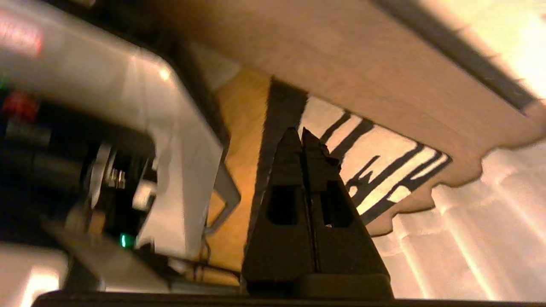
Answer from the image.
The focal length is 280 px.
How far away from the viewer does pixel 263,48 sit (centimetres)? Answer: It's 51.6 cm away.
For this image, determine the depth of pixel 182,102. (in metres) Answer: It's about 0.302 m away.
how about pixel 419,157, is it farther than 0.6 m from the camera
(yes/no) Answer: yes
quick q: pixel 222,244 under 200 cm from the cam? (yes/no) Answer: yes
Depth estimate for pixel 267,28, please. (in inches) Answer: Approximately 19.3 in.
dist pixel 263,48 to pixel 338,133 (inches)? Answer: Approximately 11.3 in.
